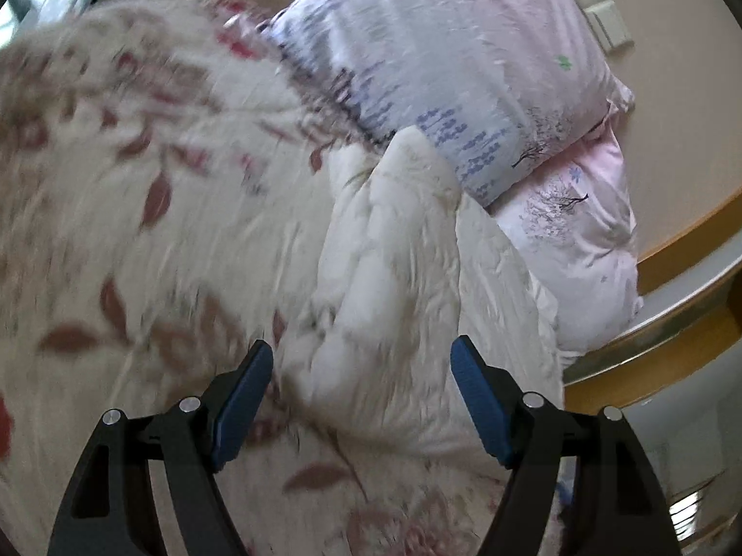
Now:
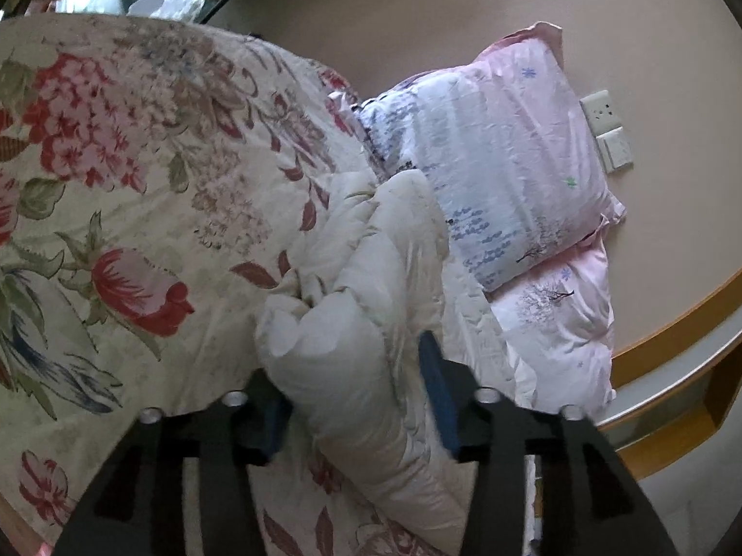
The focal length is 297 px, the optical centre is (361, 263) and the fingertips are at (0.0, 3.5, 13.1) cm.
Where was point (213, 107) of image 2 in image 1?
[16, 126]
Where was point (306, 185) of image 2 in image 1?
[155, 154]
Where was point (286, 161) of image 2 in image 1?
[123, 136]
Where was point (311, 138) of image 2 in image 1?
[180, 84]
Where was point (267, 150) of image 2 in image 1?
[92, 135]
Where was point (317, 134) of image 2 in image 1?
[191, 76]
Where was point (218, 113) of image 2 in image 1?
[22, 129]
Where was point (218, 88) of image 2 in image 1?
[21, 99]
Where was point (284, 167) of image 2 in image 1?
[118, 145]
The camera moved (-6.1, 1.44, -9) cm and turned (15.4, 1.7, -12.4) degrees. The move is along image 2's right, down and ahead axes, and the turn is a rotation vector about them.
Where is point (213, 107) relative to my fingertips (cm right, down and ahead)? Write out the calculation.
Match in image 1: (16, 126)
Lens distortion: too large to triangulate
Estimated depth ≈ 15.5 cm
Right of the camera ≈ -9.5 cm
Down from the camera ≈ -10.1 cm
Offset = (right, down, depth) - fingertips = (-9.5, -10.1, 15.5) - (0.0, 3.5, 13.1) = (-9.5, -13.6, 2.4) cm
Between the fingers? no
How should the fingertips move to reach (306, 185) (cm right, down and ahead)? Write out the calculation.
Match in image 1: (155, 154)
Lens distortion: too large to triangulate
Estimated depth ≈ 22.7 cm
Right of the camera ≈ -4.3 cm
Down from the camera ≈ -6.2 cm
Offset = (right, down, depth) - fingertips = (-4.3, -6.2, 22.7) - (0.0, 3.5, 13.1) = (-4.3, -9.7, 9.6) cm
Between the fingers? no
